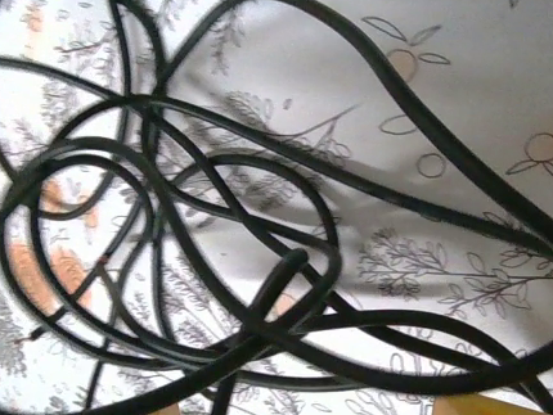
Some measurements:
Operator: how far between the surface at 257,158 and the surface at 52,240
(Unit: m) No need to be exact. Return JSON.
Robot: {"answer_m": 0.13}
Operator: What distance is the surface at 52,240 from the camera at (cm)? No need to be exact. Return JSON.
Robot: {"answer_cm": 22}
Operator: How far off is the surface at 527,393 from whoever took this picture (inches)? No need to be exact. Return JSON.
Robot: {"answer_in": 4}
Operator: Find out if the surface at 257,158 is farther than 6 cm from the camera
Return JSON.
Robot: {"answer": true}
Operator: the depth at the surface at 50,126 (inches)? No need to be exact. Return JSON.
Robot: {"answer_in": 8}
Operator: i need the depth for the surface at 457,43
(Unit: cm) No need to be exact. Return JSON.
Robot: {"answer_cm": 10}
